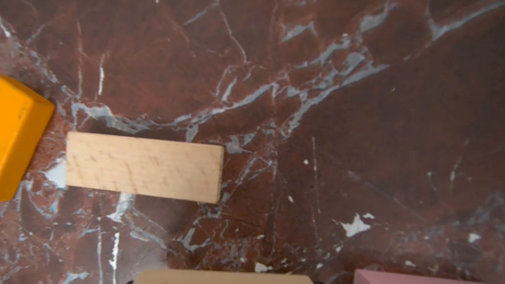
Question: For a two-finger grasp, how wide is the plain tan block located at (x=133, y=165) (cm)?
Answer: About 2.4 cm

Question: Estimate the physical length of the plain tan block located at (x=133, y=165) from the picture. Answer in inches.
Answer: About 3.0 in

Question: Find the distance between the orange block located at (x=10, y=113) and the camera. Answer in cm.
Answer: About 10.5 cm

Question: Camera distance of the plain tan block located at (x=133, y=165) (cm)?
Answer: About 9.9 cm

